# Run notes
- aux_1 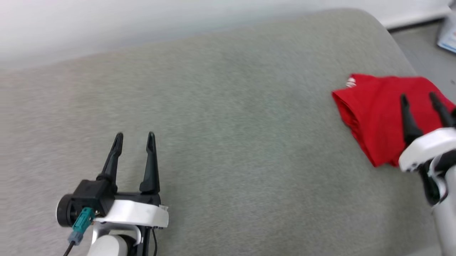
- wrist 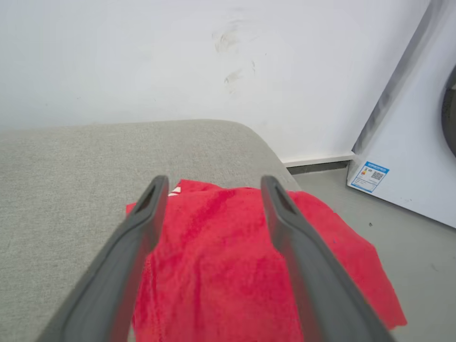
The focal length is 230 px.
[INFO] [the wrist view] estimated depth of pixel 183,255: 191 mm.
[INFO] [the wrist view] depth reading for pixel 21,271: 176 mm.
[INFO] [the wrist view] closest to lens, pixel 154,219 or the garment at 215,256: Pixel 154,219.
